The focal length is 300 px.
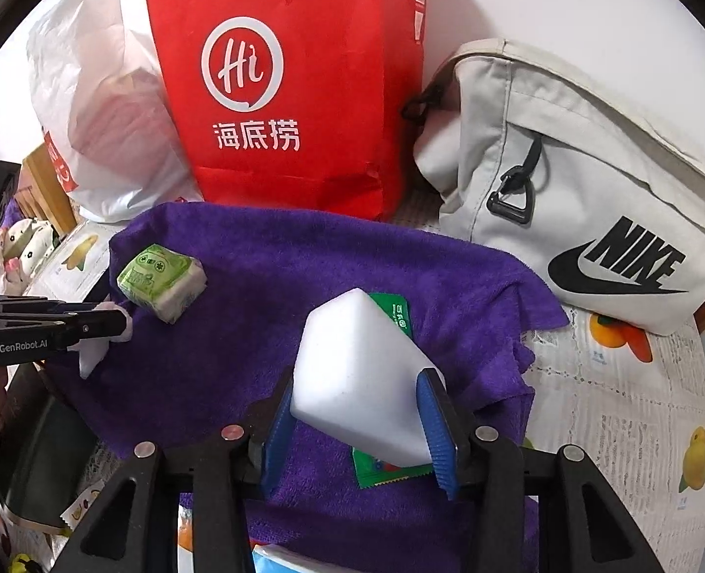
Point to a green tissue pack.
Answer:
(161, 281)

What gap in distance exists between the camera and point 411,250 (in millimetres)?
216

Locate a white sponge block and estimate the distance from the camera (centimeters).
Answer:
(362, 377), 9.2 centimeters

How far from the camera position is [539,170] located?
0.531 feet

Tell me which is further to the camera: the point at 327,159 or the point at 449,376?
the point at 327,159

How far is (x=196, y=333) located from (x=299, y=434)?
10.9 cm

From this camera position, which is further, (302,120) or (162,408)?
(302,120)

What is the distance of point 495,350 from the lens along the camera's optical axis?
0.502 ft

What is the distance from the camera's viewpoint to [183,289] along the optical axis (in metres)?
0.208

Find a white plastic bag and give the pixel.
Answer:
[97,111]

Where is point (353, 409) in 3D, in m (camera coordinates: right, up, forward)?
(0.000, -0.038, 0.089)

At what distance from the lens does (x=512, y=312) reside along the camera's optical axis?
0.166 metres

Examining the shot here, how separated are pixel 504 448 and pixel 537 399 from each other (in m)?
0.136

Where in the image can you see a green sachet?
(392, 310)

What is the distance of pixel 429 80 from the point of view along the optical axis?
0.231 m

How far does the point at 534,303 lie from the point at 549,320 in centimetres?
2.3

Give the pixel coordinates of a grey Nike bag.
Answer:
(599, 199)

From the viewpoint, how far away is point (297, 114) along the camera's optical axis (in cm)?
19.8

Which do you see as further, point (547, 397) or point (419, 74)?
point (419, 74)

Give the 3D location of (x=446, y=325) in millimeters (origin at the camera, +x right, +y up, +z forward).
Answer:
(59, -25, 184)

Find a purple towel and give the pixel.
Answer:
[304, 283]

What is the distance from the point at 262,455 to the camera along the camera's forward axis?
6.4 cm

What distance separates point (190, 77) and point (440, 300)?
284mm
